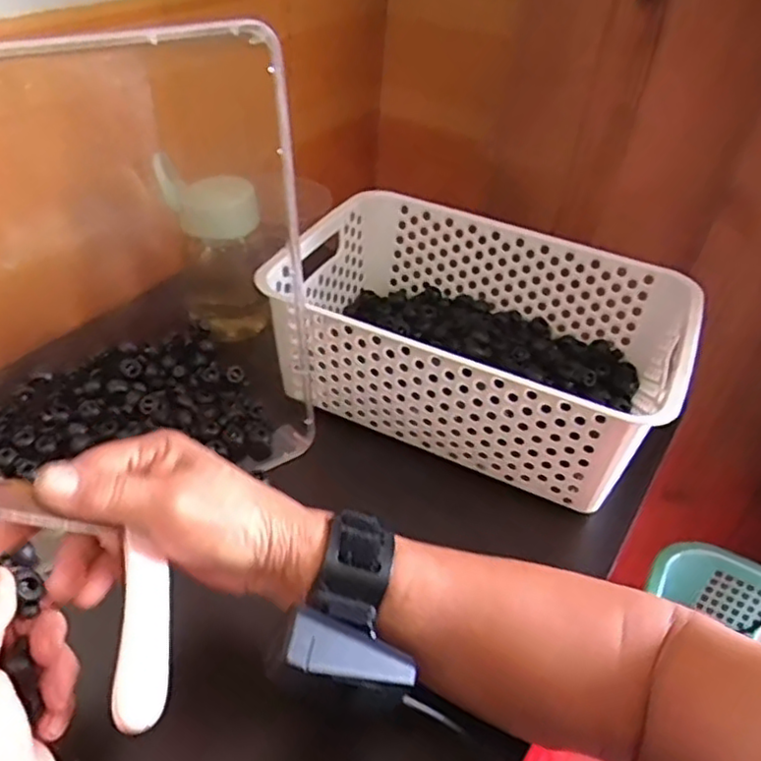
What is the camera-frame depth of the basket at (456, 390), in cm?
54.9
